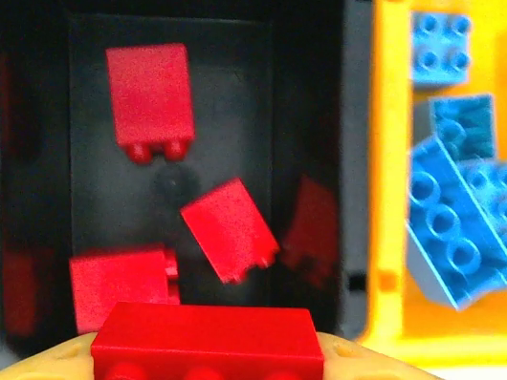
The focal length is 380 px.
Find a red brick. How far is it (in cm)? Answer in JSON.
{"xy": [208, 353], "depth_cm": 6.7}
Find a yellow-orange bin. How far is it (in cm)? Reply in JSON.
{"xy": [387, 178], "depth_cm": 11.4}
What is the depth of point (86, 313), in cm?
15.2
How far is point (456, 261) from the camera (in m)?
0.154
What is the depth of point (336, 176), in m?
0.119
